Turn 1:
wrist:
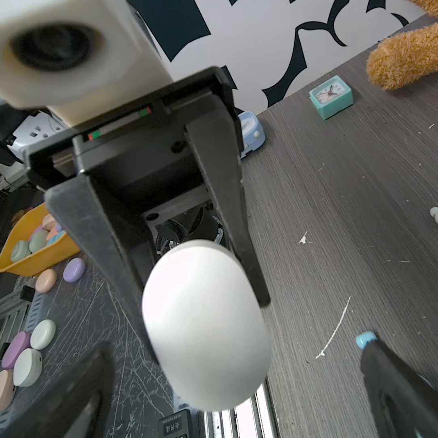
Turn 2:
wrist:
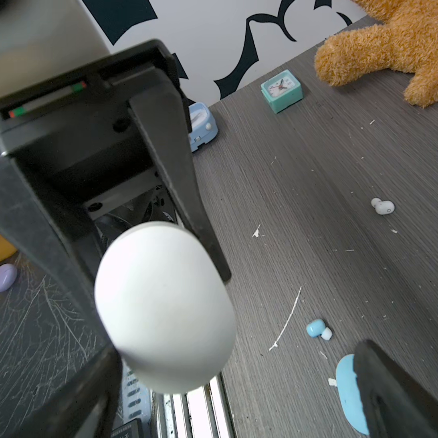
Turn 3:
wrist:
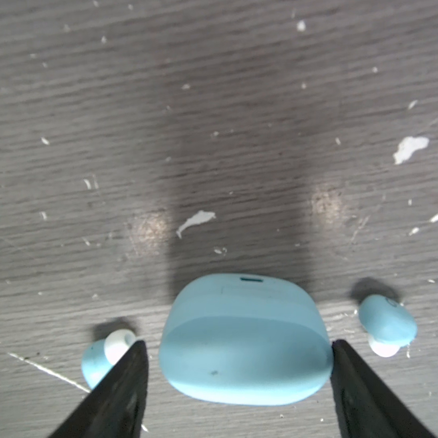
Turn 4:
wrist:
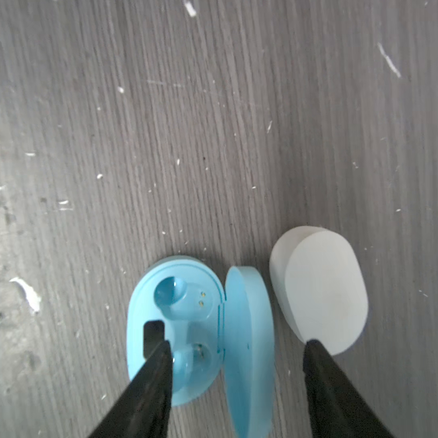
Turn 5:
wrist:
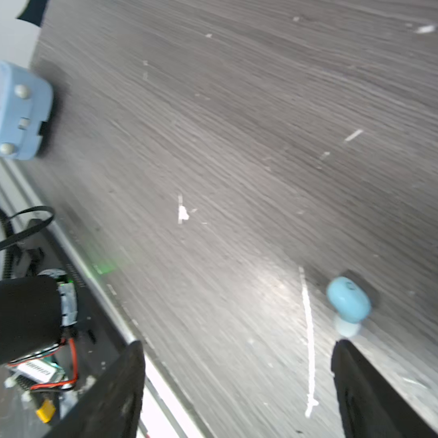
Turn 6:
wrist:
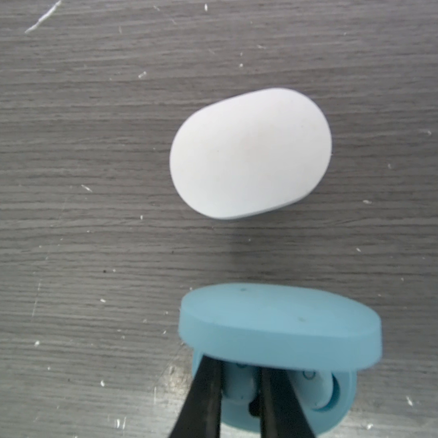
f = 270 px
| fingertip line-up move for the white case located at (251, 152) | 0.2 inches to the right, then 2.3 inches up |
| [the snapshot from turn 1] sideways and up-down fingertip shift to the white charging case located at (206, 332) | 0.4 inches to the left, then 0.3 inches up |
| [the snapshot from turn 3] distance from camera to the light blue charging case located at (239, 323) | 3.3 inches |
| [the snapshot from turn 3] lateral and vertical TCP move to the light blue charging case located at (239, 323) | 0.0 inches to the right, then 0.7 inches up |
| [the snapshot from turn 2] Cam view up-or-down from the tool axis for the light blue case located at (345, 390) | Down |
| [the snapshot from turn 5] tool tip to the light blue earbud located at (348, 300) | 2.7 inches |
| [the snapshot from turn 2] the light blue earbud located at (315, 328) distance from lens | 11.7 inches |
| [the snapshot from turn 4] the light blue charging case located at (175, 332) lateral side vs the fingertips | Left |
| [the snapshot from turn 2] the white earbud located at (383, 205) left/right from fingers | 7.2 inches to the right |
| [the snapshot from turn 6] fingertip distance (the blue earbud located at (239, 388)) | 0.4 inches |
